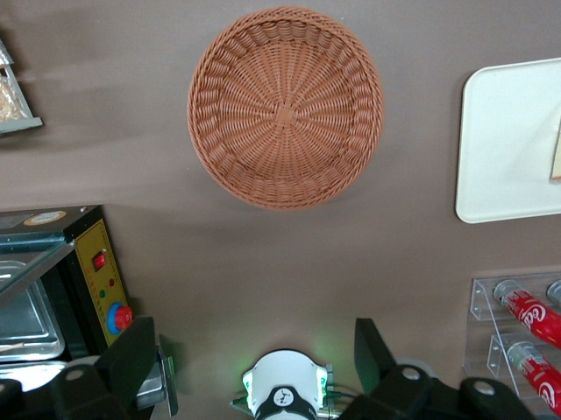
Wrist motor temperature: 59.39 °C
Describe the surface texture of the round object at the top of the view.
It has a woven wicker texture, with strands radiating from the center and crossed by concentric rings.
Which is further into the scene, the spot at column 11, row 298 or the basket at column 286, row 106?
The basket at column 286, row 106.
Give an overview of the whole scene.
A round woven basket sits on a grey-brown surface, with a white tray to its right and a black and yellow appliance at the lower left. Red cans lie in a clear rack at the lower right, and part of a clear-wrapped item shows at the upper left. Black gripper fingers and a white device with green lights are visible along the bottom edge.
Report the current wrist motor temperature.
59.39 °C
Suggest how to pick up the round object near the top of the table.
Grip it gently by the rim.
